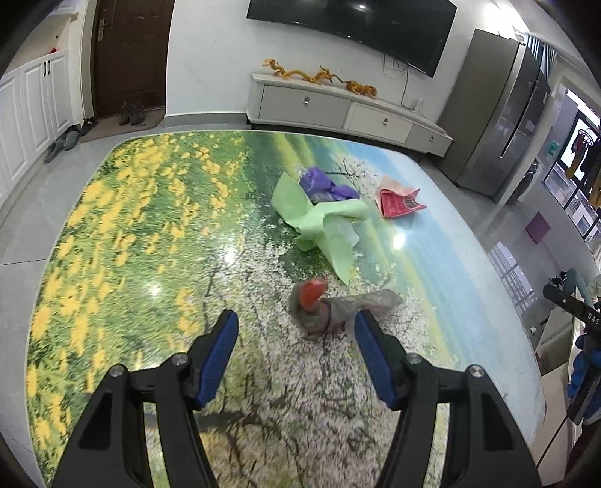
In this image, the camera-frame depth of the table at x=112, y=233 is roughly 17 centimetres.
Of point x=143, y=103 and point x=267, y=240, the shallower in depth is point x=267, y=240.
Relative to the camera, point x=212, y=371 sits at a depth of 7 centimetres.
